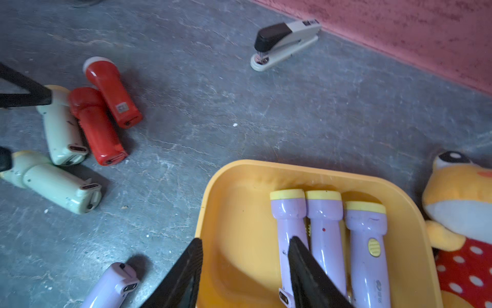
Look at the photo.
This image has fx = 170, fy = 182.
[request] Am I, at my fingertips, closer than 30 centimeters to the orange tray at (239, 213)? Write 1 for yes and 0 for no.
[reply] 1
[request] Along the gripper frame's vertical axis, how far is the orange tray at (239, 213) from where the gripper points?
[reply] 9.7 centimeters down
